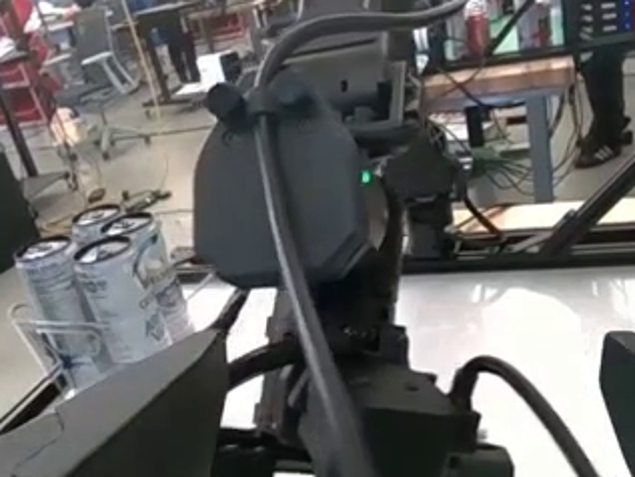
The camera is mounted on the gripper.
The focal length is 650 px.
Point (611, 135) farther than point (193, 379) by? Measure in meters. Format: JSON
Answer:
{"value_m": 2.74}
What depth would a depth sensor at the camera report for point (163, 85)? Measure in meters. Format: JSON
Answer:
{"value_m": 4.75}
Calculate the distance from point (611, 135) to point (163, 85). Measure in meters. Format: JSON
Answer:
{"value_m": 3.15}
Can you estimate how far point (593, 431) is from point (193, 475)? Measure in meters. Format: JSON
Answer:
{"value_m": 0.46}
